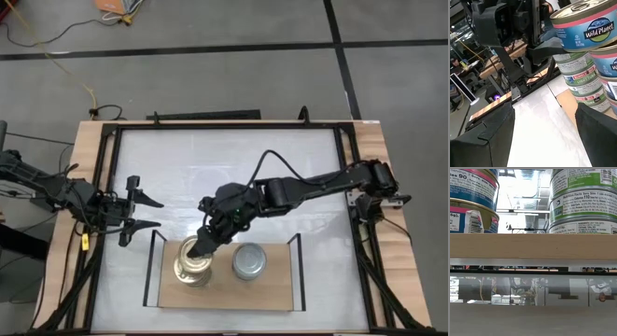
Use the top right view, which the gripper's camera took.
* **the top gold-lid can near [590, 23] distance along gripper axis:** 3 inches.
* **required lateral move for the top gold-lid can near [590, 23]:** Right.
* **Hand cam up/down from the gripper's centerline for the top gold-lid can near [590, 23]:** Up.
